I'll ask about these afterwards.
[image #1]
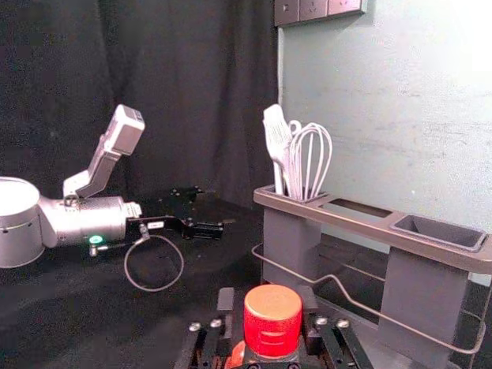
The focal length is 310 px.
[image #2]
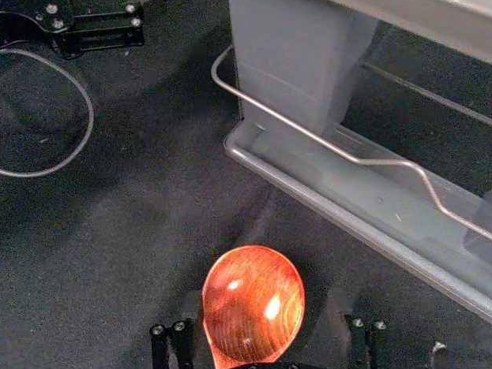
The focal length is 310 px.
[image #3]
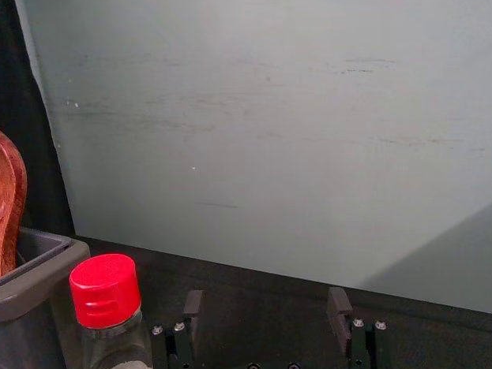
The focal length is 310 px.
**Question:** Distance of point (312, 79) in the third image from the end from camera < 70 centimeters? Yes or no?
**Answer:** No

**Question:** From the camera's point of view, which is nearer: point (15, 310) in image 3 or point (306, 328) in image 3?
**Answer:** Point (15, 310) in image 3

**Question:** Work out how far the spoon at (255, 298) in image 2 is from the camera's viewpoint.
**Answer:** 18.2 centimeters

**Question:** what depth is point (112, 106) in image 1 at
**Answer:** 76.2 centimeters

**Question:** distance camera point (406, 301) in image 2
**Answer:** 19.8 centimeters

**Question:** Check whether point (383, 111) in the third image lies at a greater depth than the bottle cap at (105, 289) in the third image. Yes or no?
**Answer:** Yes

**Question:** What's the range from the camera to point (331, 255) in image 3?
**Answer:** 72.3 centimeters

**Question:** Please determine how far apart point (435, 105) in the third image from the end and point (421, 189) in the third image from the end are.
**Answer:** 20.4 centimeters

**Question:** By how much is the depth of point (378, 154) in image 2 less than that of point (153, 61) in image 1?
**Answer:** 57.2 centimeters

